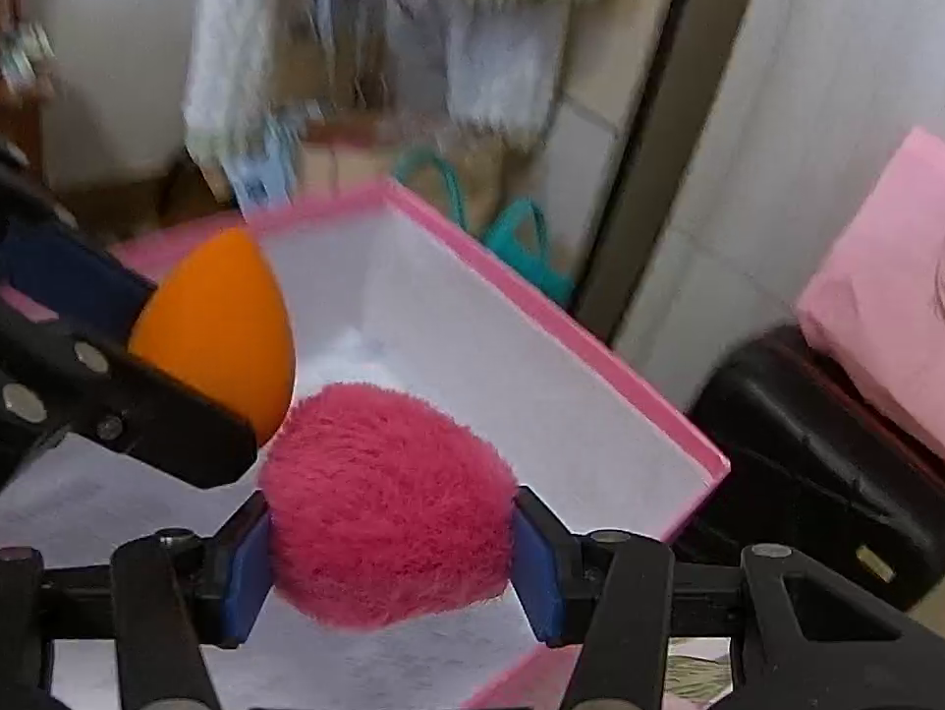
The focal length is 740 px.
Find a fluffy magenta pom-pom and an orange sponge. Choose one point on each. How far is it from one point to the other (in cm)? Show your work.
Fluffy magenta pom-pom: pixel (390, 507), depth ≈ 12.8 cm
Orange sponge: pixel (216, 325), depth ≈ 15.8 cm
Difference in the image plane ≈ 5.0 cm
Depth difference = 15.8 - 12.8 = 3.0 cm
Total distance = √(difference in the image plane² + depth difference²) = √(5.0² + 3.0²) = 5.8 cm
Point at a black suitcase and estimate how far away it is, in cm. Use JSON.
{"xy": [827, 481], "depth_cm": 63.5}
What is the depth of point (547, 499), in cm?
32.3
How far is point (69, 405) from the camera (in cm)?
10.3
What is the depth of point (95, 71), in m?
1.350
